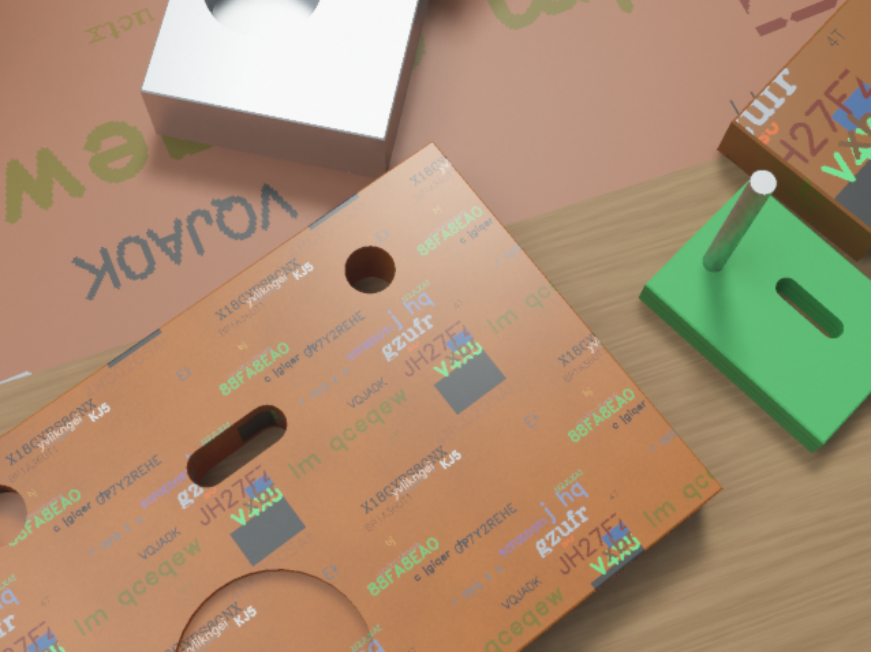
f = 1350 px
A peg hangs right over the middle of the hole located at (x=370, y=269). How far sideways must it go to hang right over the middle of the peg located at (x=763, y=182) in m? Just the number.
0.10
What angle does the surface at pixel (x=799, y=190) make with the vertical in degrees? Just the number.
0
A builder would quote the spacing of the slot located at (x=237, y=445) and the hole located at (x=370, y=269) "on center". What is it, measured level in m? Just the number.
0.06
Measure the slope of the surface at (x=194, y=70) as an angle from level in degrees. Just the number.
0
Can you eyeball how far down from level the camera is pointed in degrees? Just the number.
72
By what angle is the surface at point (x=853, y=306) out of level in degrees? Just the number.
0
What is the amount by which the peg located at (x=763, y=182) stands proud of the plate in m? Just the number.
0.06
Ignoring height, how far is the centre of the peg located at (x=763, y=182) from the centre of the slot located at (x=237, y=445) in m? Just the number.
0.14
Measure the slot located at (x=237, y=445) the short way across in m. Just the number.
0.01
